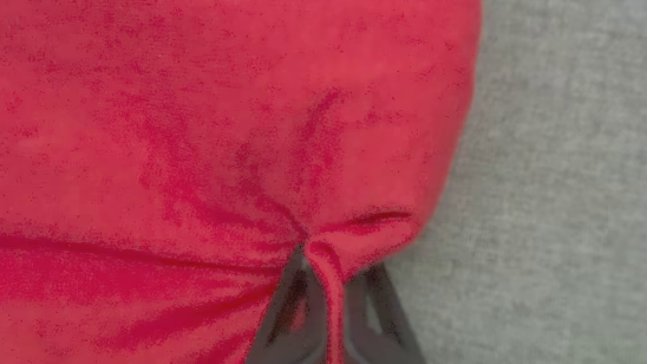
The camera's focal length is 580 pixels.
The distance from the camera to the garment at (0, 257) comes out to 112 millimetres.
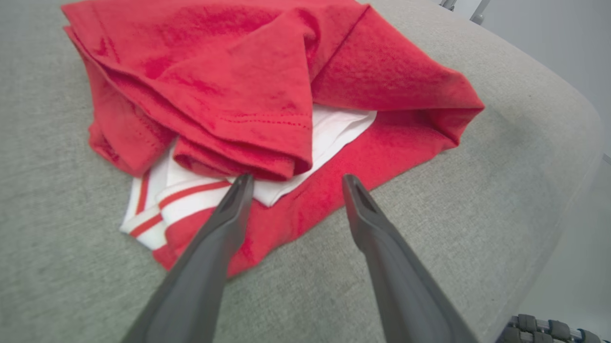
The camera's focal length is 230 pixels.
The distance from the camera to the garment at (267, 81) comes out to 109 millimetres.
